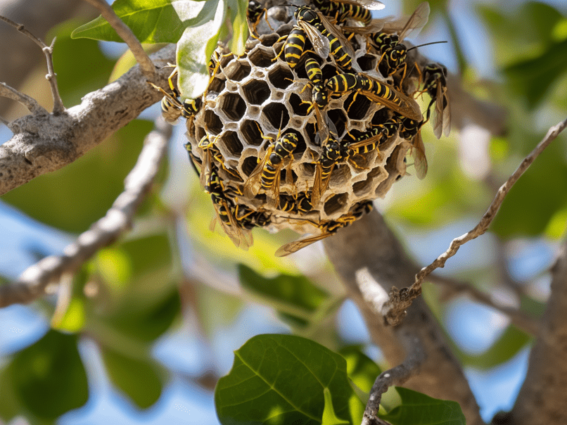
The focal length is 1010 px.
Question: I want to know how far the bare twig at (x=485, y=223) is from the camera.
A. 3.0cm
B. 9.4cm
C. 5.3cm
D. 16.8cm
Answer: D

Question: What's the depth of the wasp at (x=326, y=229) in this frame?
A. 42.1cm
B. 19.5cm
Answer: B

